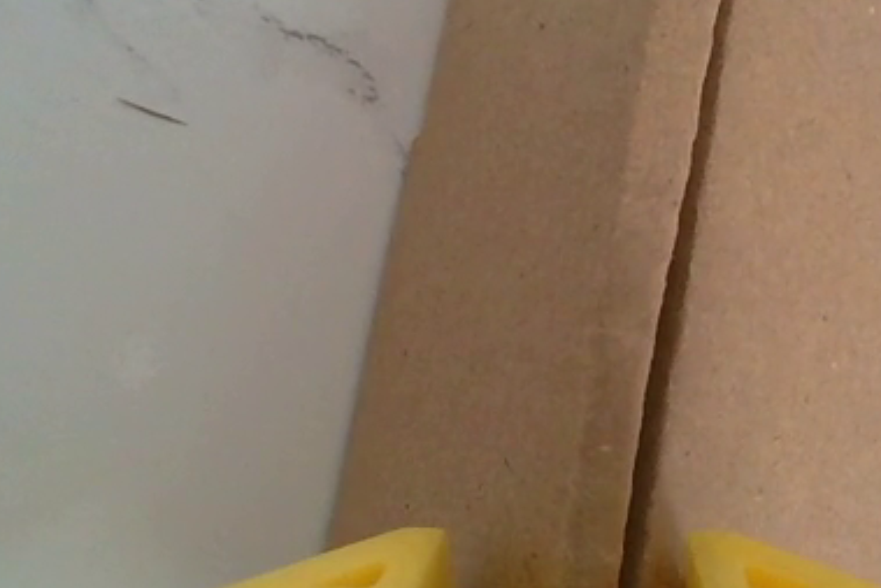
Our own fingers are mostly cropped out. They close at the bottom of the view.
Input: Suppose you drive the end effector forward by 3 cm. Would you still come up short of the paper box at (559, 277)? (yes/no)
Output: No
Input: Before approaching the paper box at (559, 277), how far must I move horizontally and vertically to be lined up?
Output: Left 0.1 cm, then up 2.8 cm
